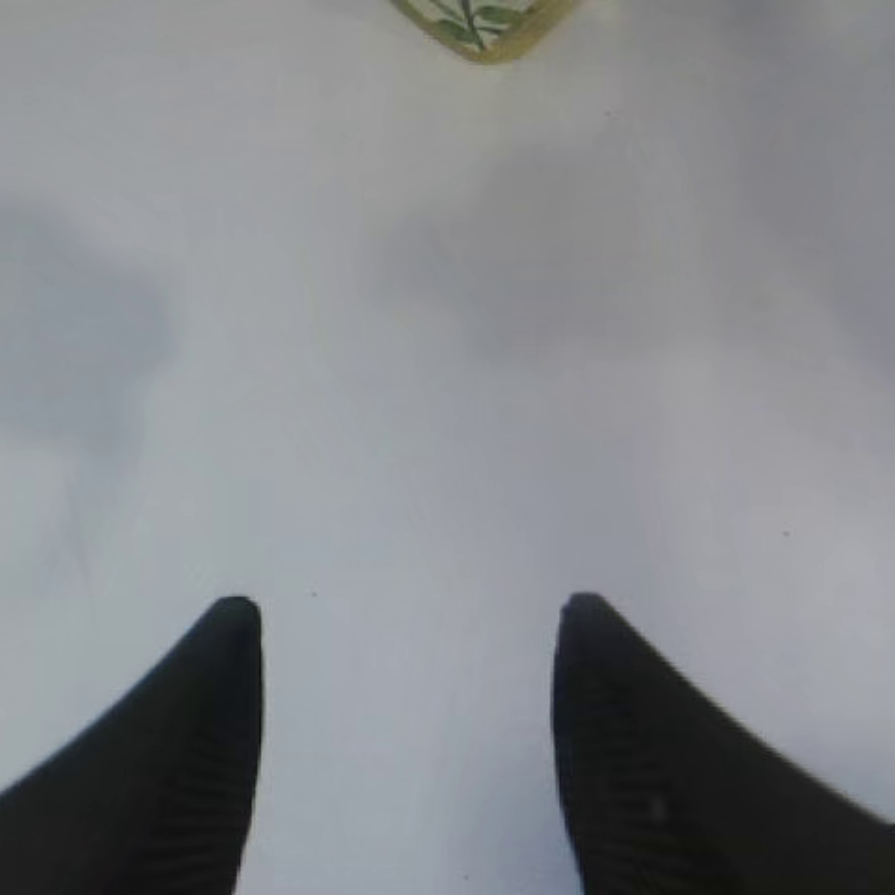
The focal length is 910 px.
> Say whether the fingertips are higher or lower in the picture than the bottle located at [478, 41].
Lower
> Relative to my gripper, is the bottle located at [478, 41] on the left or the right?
Right
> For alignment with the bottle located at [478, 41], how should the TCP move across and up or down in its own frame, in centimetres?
1.9 centimetres right; 7.8 centimetres up
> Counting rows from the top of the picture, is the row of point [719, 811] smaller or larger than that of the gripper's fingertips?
Larger
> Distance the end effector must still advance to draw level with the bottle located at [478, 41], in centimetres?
15.7 centimetres
